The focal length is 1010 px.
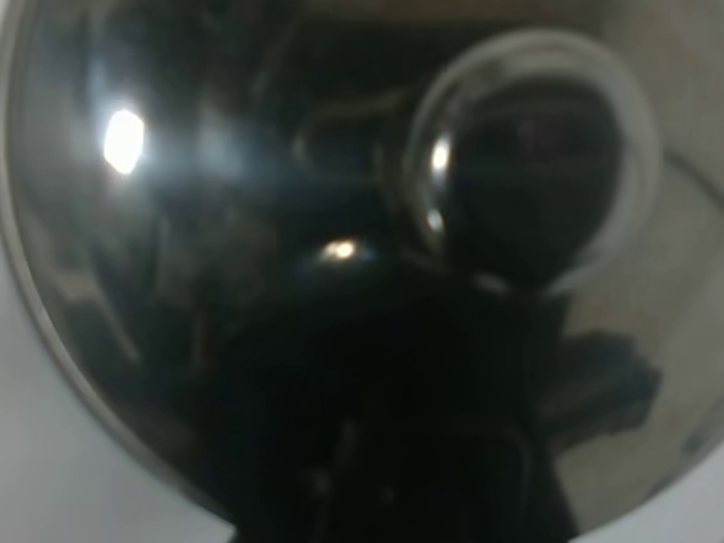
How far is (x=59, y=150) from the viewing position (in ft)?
0.59

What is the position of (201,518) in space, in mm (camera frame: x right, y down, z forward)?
(-44, 67, 276)

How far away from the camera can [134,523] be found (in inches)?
10.38

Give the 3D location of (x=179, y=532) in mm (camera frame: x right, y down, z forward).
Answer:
(-49, 70, 274)

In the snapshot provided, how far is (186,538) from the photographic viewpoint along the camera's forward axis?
277mm

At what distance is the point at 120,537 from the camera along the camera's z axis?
26.4 centimetres

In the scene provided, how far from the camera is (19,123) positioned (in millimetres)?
179

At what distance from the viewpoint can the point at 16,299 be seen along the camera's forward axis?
8.23 inches

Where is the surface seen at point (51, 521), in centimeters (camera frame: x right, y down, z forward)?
(-7.6, 6.1, 24.9)

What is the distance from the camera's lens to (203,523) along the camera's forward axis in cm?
27.8

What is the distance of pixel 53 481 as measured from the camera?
24.2cm

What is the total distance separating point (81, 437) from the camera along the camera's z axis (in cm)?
23.9
